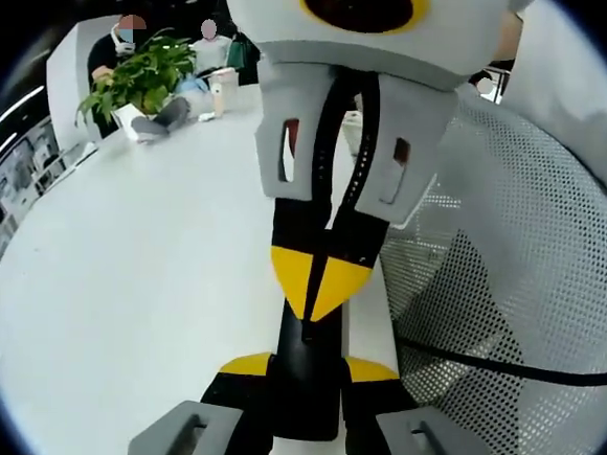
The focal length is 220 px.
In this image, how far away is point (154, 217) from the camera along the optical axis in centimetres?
22.0

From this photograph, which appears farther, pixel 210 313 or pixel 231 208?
pixel 231 208

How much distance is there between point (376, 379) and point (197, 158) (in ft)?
1.240

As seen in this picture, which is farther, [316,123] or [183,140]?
[183,140]

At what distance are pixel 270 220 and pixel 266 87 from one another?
0.146 meters

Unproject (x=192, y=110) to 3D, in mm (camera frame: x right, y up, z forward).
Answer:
(-326, 350, 524)

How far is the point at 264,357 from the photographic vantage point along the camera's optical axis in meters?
0.095

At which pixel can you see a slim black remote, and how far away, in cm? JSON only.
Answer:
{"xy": [305, 390], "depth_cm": 8.8}

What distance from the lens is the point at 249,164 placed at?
0.981 ft

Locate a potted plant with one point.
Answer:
(137, 75)

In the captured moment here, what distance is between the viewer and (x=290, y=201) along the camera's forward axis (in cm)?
9.0

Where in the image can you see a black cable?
(508,365)

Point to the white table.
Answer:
(121,292)

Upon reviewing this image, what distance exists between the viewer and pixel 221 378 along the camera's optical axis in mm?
72

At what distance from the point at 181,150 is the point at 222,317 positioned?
1.207 feet

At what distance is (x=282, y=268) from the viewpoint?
0.329ft

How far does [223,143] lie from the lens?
37.0 cm

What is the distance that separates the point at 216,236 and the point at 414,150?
17.7 cm

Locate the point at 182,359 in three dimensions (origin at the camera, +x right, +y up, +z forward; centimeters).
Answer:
(-8.2, -8.5, 11.2)

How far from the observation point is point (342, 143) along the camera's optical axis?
0.360 meters

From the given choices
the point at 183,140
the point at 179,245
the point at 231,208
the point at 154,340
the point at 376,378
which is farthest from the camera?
the point at 183,140
